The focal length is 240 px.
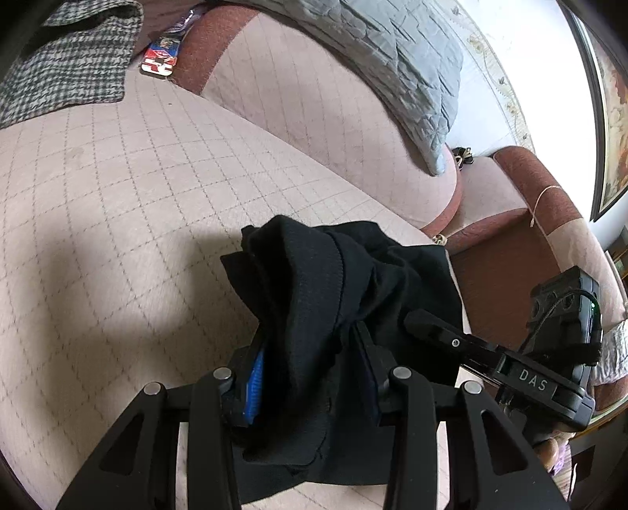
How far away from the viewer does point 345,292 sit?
11.8 cm

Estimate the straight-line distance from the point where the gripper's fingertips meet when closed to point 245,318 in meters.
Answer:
0.079

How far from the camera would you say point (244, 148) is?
0.956ft

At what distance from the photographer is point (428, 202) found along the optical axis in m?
0.549

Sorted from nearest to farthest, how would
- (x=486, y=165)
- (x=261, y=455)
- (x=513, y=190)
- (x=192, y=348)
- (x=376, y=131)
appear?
(x=261, y=455) → (x=192, y=348) → (x=376, y=131) → (x=513, y=190) → (x=486, y=165)

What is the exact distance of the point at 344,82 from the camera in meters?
0.341

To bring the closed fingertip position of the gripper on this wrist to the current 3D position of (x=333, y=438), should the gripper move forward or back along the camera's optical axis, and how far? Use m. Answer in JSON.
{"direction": "back", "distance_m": 0.035}

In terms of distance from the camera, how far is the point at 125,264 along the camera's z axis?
137 millimetres

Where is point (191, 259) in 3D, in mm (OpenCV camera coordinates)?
(-98, -3, 178)

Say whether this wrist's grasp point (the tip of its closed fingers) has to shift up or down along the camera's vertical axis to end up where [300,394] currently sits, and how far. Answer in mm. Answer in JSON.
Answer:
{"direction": "down", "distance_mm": 20}

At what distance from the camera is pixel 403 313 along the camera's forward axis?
157mm

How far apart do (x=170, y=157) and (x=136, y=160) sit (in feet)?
0.130

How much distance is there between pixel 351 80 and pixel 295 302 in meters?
0.436

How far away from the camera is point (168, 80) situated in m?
0.259

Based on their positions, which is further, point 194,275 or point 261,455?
point 194,275

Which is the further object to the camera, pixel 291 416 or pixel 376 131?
pixel 376 131

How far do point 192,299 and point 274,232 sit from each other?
10.0 cm

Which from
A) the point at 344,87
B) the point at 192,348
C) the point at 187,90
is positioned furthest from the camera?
the point at 344,87

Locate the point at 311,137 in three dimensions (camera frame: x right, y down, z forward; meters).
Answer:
(-0.002, -0.233, 0.405)

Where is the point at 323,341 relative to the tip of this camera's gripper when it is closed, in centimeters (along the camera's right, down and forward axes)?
(0.5, 0.0, -2.7)

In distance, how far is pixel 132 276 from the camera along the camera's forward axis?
0.138m

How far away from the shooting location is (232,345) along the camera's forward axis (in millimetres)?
169

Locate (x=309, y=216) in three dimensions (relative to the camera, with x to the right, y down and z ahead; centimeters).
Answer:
(-0.4, -6.0, 30.6)

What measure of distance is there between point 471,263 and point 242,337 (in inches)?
31.29

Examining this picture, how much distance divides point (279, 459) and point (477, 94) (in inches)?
37.95

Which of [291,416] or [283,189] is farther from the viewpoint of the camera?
[283,189]

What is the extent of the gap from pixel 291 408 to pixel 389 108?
505 mm
